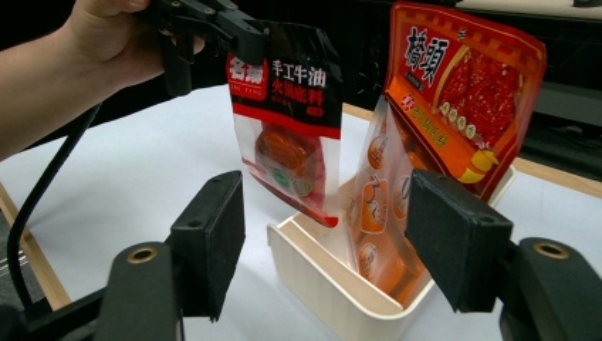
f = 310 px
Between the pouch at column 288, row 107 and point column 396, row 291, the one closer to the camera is the pouch at column 288, row 107.
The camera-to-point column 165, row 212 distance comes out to 39.9 cm.
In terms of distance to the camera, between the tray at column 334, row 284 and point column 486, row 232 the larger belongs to the tray at column 334, row 284.
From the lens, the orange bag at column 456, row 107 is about 20.0 cm away.
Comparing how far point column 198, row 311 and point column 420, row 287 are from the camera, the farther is point column 420, row 287.
